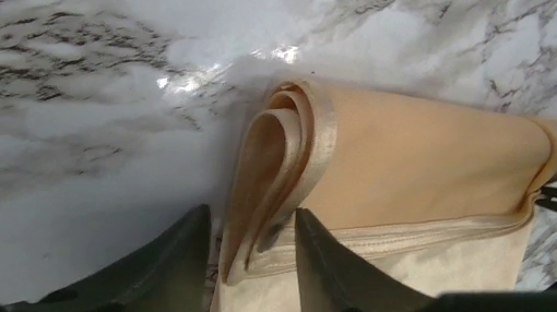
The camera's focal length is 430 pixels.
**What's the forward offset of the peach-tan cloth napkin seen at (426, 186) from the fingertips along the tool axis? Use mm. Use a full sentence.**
In the pointing direction, the distance still to close between the jaws and the peach-tan cloth napkin seen at (426, 186) is 39 mm.

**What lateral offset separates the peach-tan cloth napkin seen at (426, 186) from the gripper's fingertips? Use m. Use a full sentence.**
The horizontal offset in the image from the tool tip to the peach-tan cloth napkin seen at (426, 186) is 0.08 m right.

